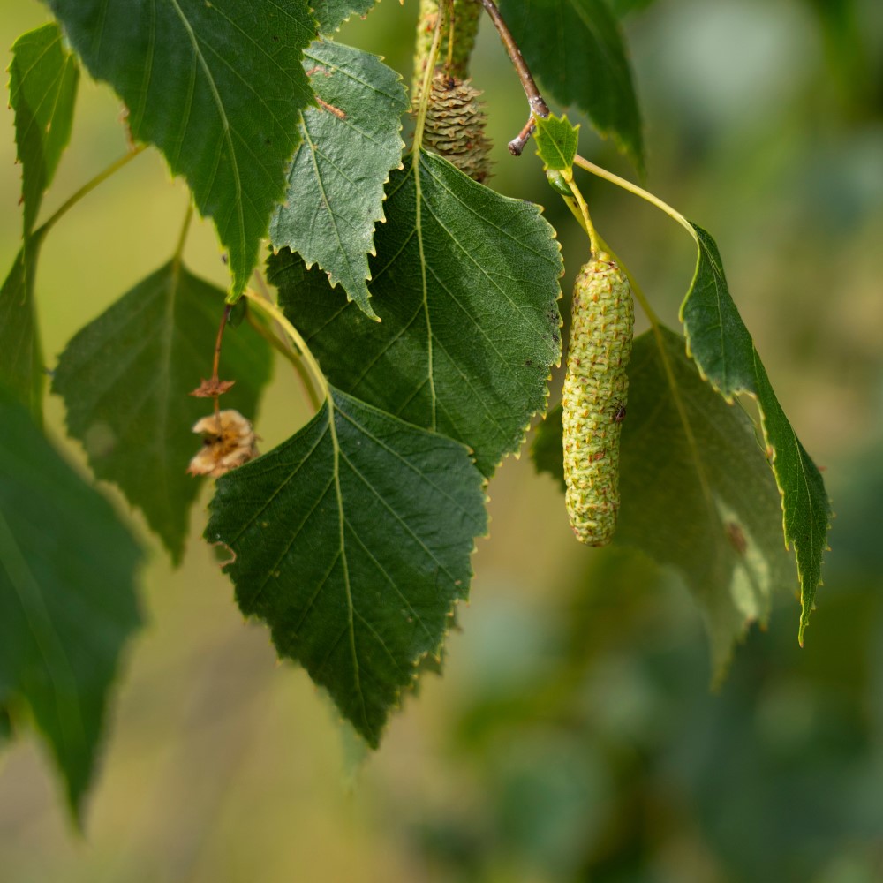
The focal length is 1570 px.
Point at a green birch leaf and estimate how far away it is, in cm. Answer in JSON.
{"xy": [751, 379], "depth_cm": 14.7}
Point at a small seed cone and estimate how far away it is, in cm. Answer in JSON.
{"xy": [596, 397], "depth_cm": 16.1}
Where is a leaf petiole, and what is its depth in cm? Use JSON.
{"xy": [635, 192], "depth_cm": 15.7}
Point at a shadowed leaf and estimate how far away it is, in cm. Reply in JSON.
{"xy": [353, 548], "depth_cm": 15.9}
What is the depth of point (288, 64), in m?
0.147
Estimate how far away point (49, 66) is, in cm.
15.9
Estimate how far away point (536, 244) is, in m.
0.156
